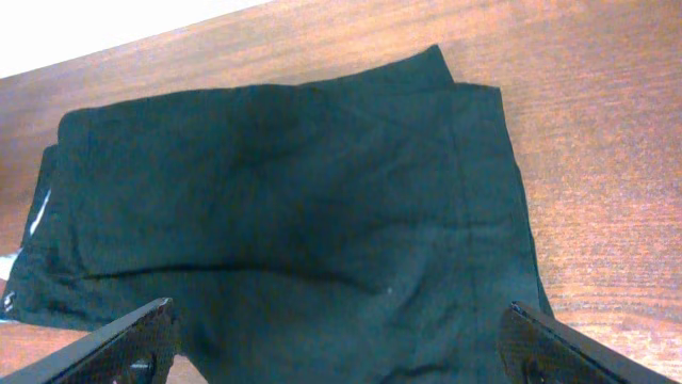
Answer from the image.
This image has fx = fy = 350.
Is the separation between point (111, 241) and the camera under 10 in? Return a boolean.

false

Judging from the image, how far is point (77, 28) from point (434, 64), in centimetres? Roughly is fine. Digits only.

55

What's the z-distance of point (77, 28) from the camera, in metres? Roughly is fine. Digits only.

0.53

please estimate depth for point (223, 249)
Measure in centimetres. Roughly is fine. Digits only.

31

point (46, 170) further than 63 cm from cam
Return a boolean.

false

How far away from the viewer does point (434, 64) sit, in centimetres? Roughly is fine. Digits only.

33

